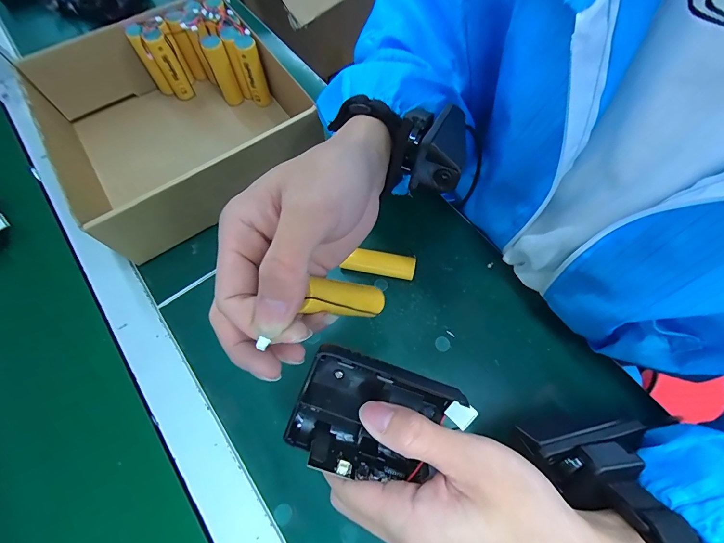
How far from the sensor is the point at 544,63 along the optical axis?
0.206m

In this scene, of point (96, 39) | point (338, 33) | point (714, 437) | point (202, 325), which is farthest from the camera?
point (338, 33)

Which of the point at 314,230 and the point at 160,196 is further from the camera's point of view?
the point at 160,196

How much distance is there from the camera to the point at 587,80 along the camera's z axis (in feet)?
0.545

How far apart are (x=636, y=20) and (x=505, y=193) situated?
0.134 m

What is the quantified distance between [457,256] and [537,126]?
0.140 m

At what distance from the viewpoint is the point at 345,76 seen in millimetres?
252

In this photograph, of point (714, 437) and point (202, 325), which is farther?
point (202, 325)

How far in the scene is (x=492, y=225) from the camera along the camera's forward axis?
30.8 cm

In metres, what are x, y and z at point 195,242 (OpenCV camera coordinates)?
(-0.171, -0.030, 0.346)

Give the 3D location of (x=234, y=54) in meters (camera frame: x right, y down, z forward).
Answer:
(-0.137, -0.233, 0.363)

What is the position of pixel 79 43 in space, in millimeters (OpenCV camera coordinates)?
(-301, -242, 359)

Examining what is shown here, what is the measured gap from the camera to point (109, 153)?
0.446 m

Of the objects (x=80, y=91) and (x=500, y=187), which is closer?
(x=500, y=187)

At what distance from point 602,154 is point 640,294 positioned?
86 mm

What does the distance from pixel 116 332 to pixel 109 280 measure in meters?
0.054

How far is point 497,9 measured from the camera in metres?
0.232

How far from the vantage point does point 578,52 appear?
158 millimetres

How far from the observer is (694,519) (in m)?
0.160

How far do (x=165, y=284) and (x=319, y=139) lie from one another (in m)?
0.208

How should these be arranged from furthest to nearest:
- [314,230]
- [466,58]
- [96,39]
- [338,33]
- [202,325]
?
[338,33] → [96,39] → [202,325] → [466,58] → [314,230]

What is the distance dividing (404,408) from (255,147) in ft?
0.829

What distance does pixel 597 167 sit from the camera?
206 mm
